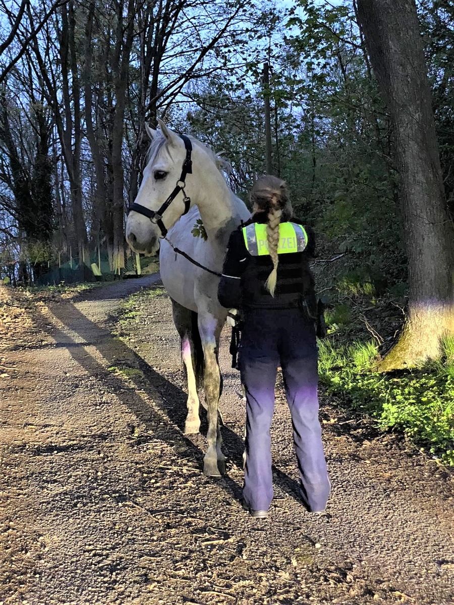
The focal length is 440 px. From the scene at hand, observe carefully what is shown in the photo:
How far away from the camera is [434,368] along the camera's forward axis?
4.74m

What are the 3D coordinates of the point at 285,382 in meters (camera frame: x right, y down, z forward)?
(0.38, 0.52, 2.88)

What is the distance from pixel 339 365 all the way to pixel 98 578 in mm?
3989

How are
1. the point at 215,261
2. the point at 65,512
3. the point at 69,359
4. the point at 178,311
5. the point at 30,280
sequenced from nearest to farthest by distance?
the point at 65,512 → the point at 215,261 → the point at 178,311 → the point at 69,359 → the point at 30,280

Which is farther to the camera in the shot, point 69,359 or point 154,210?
point 69,359

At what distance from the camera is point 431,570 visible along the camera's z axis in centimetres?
236

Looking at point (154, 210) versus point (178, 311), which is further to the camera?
point (178, 311)

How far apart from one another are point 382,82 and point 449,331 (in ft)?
9.53

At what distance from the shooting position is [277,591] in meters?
2.21

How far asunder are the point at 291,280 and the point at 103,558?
1.92 metres

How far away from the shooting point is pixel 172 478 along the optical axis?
3.37 metres

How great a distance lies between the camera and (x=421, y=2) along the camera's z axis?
6.40 metres

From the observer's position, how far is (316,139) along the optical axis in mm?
12172

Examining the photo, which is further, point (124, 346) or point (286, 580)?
point (124, 346)

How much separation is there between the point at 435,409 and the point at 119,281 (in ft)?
49.3

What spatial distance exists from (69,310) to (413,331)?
8258 millimetres

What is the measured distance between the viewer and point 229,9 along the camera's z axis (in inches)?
617

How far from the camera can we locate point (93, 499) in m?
3.06

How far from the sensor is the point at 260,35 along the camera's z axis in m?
14.1

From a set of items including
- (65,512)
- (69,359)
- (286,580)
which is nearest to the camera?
(286,580)

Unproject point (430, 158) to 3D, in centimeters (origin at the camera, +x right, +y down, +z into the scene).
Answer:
(222, -158, 484)

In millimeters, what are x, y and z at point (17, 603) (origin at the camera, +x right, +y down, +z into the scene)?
(-1017, 1463, 2152)

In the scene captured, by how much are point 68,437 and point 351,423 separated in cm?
267
